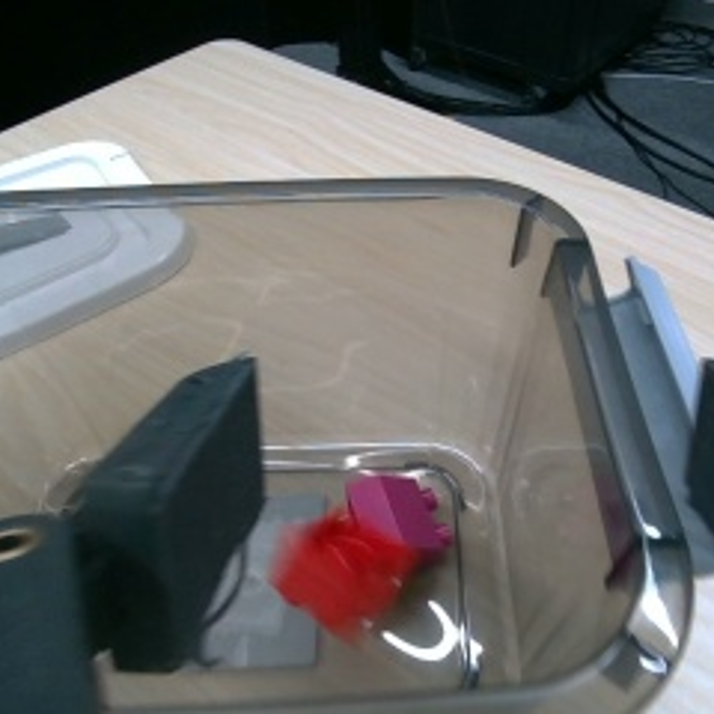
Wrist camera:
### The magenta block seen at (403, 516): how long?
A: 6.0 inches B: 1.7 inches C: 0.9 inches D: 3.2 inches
B

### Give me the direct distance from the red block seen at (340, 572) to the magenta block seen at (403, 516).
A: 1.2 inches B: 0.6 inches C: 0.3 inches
A

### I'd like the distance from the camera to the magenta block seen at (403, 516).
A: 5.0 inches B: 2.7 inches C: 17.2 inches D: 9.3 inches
D

